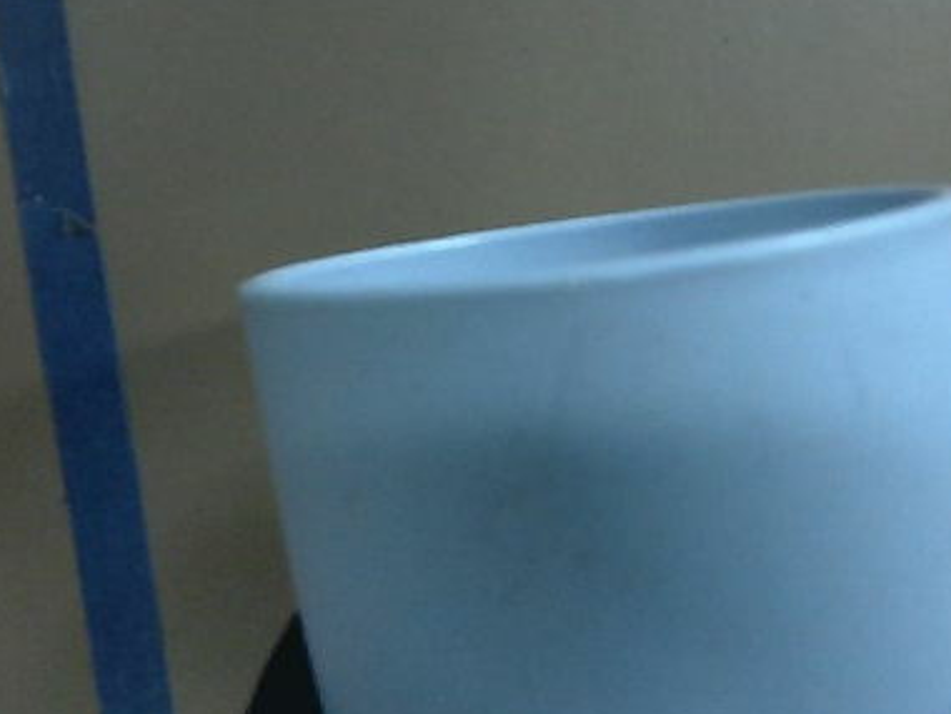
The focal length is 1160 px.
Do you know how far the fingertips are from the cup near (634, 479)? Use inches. roughly 3.0 inches
